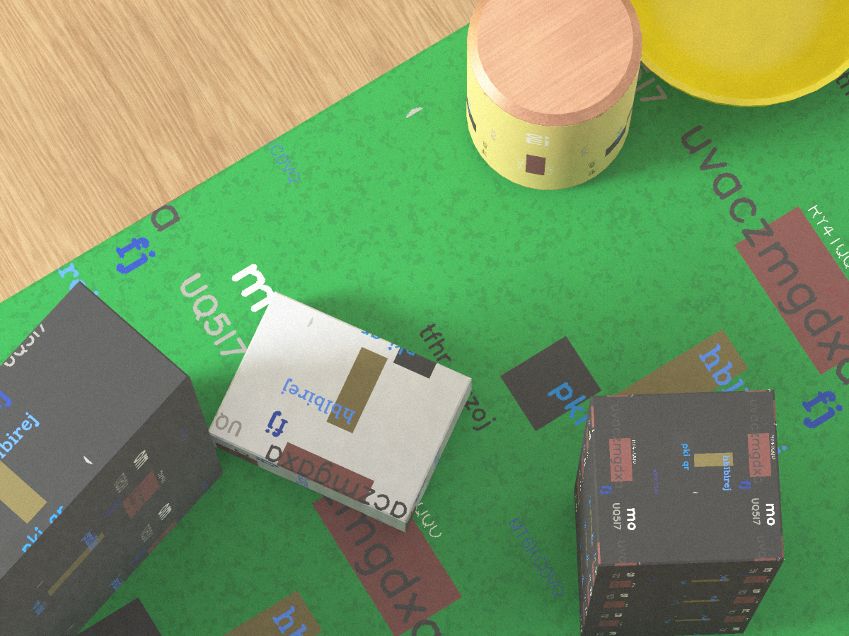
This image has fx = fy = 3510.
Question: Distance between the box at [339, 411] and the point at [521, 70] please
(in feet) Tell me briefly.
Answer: 0.6ft

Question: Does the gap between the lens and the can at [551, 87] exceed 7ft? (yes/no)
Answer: no

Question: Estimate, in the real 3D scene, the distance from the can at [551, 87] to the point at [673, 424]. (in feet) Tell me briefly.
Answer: About 0.6ft, straight-line.

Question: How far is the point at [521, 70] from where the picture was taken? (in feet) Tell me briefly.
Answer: 4.9ft, roughly.

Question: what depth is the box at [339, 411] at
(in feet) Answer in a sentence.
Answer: It's about 5.0ft away.

